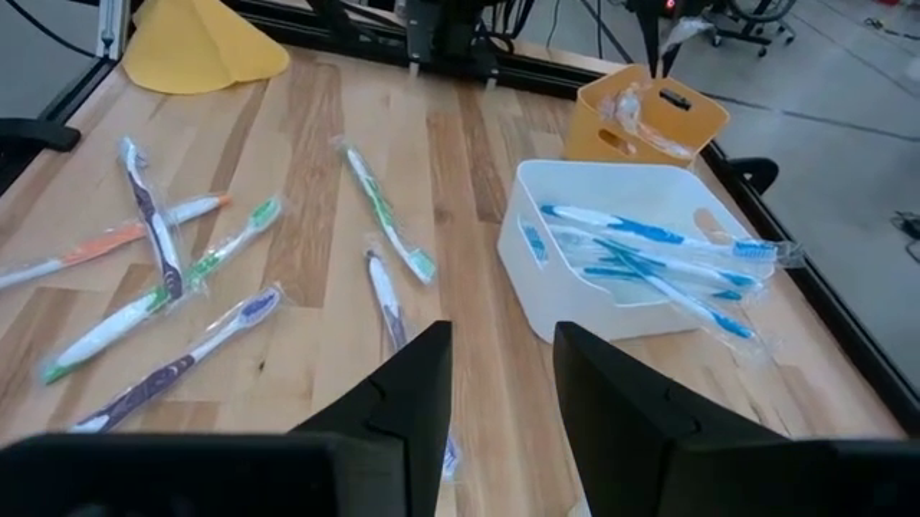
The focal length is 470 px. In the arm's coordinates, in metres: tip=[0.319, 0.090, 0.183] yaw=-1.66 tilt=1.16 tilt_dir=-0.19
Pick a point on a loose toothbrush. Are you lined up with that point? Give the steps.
Loose toothbrush: pixel (388, 305)
Going straight down, the gripper lands: below the image
Error right in the image ≈ -0.021 m
Error up in the image ≈ 0.157 m
Image right, in the arm's axes = (cos(yaw), sin(yaw)) = (cos(-1.66), sin(-1.66)) = (-0.089, -0.996)
Image up, in the arm's axes = (-sin(yaw), cos(yaw)) = (0.996, -0.089)
Move = error right × image right + error up × image up = -0.021 × (-0.089, -0.996) + 0.157 × (0.996, -0.089) = (0.158, 0.007) m
Goal = tip + move = (0.319, 0.090) + (0.158, 0.007) = (0.477, 0.097) m
Length of the move = √(0.158² + 0.007²) = 0.158 m
Lined up (within 0.02 m)? 0.158 ≥ 0.02, so no
